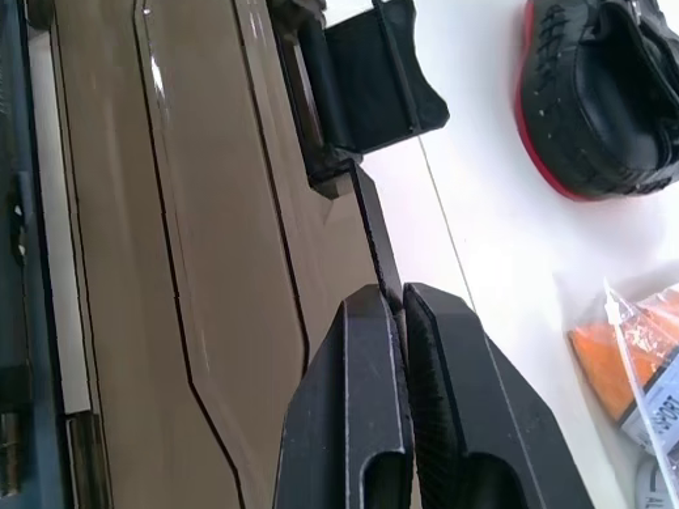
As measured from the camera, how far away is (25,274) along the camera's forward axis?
0.519 feet

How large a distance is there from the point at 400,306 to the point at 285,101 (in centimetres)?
6.5

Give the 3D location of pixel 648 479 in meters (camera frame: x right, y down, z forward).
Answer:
(0.175, 0.127, 0.291)

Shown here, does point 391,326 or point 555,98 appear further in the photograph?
point 555,98

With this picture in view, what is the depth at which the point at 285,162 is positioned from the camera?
129 millimetres

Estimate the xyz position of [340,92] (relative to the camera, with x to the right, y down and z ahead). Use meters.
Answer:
(0.000, -0.038, 0.122)

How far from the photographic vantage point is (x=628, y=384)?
293 mm

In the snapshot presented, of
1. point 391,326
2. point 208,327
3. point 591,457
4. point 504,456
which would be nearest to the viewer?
point 504,456

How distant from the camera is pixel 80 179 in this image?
18.0cm

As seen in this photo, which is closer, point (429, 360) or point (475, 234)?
point (429, 360)

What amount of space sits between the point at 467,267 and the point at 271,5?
0.212 m

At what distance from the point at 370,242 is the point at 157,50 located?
0.105 meters

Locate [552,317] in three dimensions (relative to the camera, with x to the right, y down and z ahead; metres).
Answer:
(0.134, 0.040, 0.327)

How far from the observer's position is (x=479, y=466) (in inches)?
2.32

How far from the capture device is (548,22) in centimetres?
37.4

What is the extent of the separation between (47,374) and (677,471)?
31.2 cm

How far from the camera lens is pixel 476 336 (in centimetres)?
7.4

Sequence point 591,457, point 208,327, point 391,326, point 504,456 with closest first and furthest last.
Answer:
point 504,456 → point 391,326 → point 208,327 → point 591,457

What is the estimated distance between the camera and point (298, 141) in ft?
0.418

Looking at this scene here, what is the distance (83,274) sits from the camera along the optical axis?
0.172 meters

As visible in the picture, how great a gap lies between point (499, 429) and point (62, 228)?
0.165m

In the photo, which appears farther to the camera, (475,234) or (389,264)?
(475,234)

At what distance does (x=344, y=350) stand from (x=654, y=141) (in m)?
0.355
